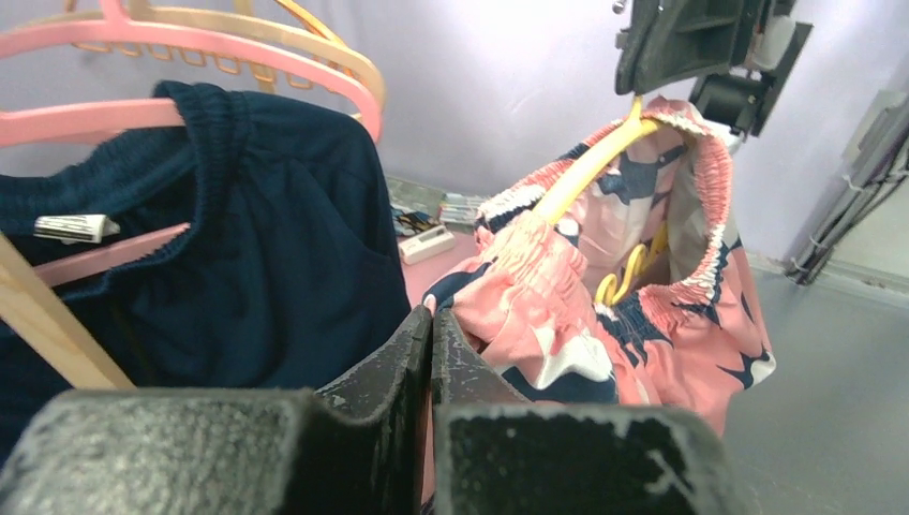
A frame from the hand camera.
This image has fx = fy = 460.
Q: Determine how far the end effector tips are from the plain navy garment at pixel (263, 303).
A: Around 270 millimeters to the plain navy garment at pixel (263, 303).
